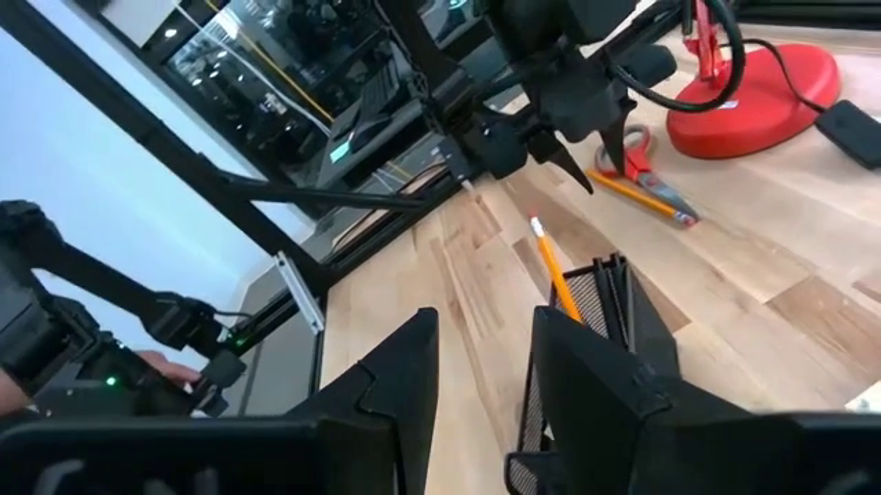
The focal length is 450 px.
Measured at the fingertips, my distance to the plug is 407 mm.
The pencil @ 545,249 has a depth from the camera of 317 mm.
To line up with the pencil @ 545,249, the gripper must shift right.
